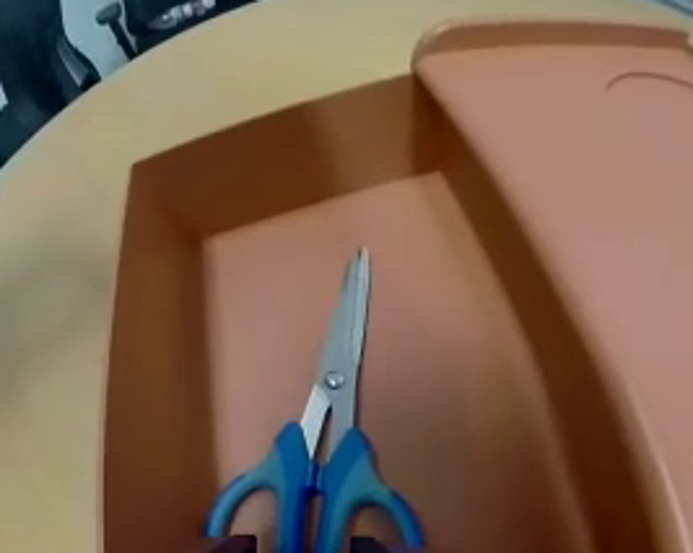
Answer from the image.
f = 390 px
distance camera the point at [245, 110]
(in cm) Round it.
About 28 cm from the camera.
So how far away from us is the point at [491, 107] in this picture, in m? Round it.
Somewhere near 0.12 m.
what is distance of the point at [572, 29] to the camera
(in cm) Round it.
Close to 15 cm.
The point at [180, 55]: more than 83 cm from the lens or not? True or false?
False
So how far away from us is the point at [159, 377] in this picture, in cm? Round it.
The point at [159, 377] sits about 12 cm away.
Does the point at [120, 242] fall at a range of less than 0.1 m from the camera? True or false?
False
